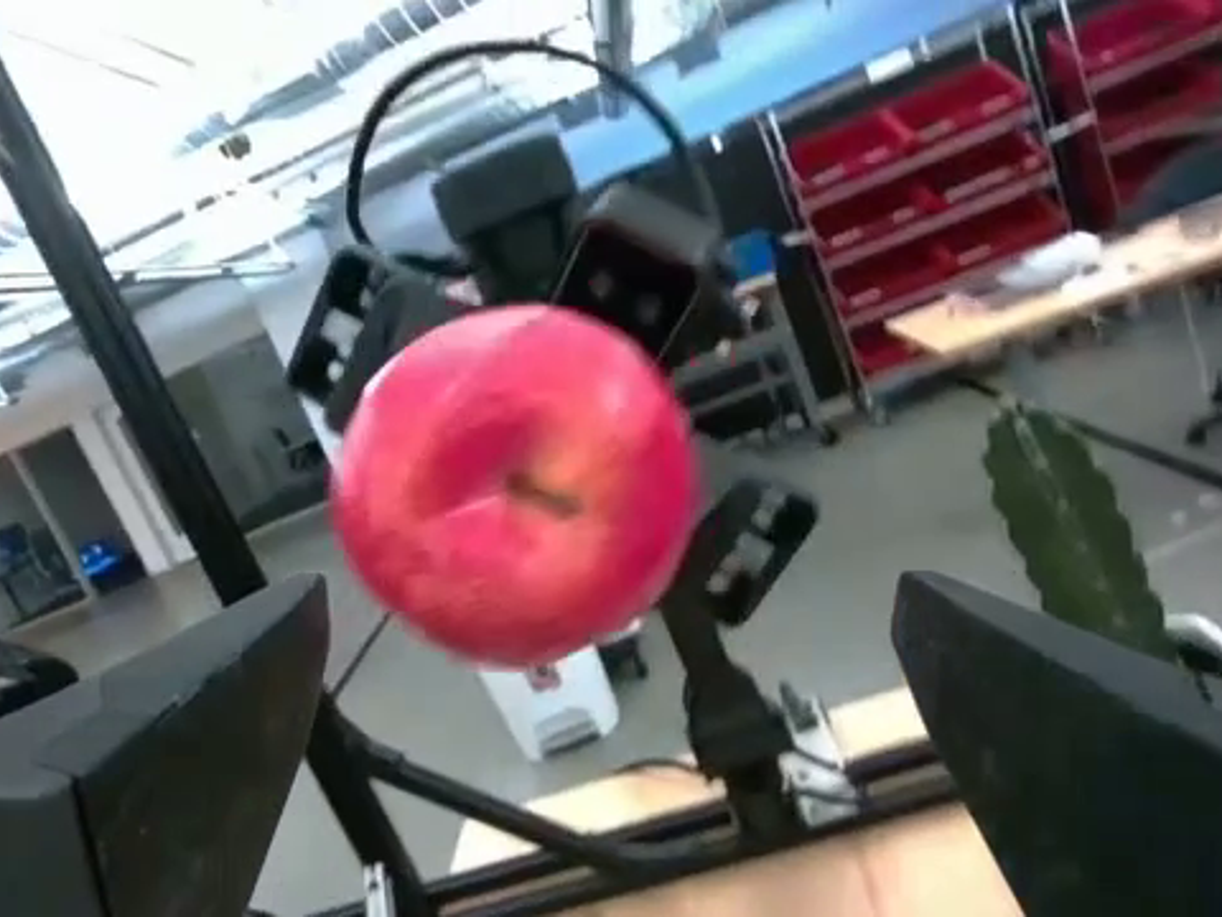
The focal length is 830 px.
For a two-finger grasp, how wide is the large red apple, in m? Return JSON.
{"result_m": 0.072}

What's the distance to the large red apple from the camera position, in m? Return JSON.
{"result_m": 0.160}

